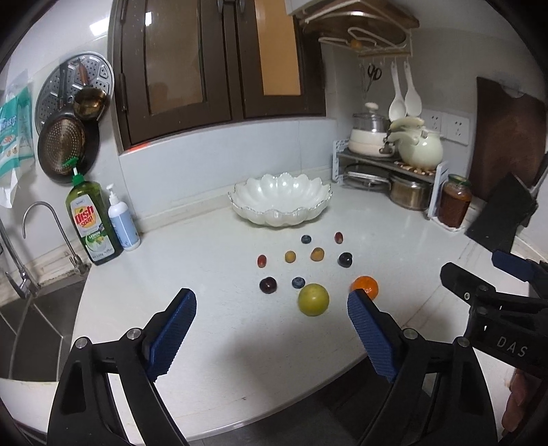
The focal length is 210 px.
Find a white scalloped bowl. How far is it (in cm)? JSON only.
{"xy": [284, 200], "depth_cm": 65.3}
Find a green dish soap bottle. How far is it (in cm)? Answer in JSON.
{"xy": [101, 245], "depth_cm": 42.4}
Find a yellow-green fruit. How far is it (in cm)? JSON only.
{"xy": [312, 296], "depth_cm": 29.0}
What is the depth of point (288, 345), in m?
0.263
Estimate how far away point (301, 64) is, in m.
0.616
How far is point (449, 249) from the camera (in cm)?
38.7
